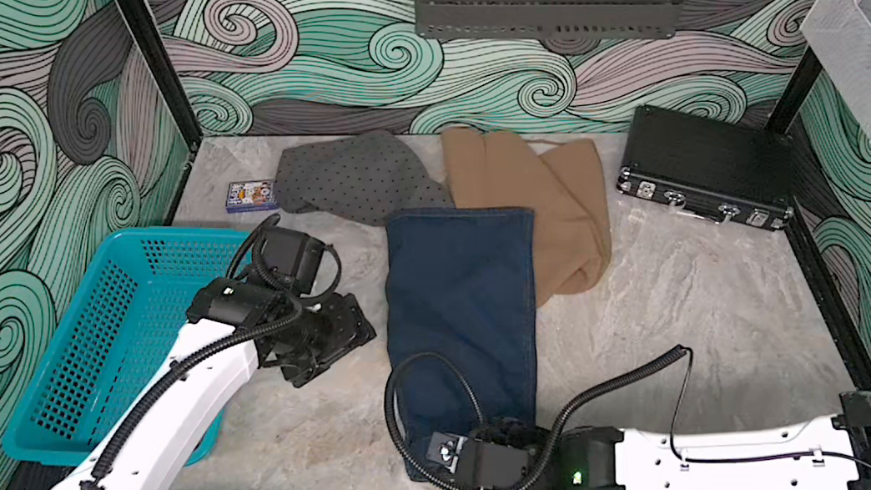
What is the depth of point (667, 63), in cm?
115.5
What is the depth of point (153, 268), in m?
1.001
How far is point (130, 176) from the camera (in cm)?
105.3
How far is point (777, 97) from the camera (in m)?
1.200
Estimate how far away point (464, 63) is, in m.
1.153
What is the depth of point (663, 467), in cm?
49.8
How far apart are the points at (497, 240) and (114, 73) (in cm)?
69.4
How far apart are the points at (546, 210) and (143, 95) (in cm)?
75.5
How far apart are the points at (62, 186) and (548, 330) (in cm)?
75.7
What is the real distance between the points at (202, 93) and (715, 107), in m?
1.036
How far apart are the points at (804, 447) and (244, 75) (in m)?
1.063
